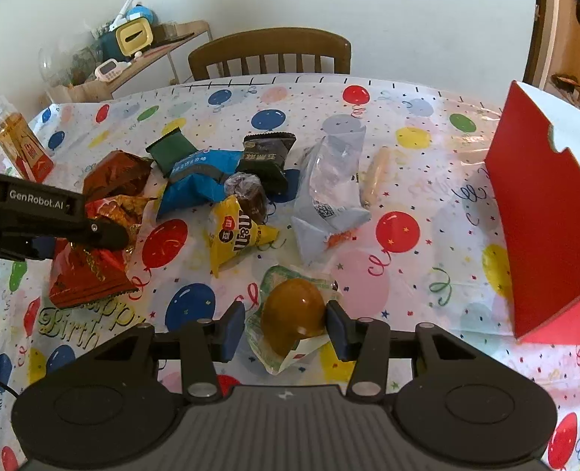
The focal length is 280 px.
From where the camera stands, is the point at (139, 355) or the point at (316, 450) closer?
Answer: the point at (316, 450)
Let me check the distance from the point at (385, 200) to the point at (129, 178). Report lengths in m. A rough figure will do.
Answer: 0.23 meters
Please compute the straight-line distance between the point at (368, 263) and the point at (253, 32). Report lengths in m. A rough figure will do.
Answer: 0.71 meters
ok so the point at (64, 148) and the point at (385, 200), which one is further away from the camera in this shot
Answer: the point at (64, 148)
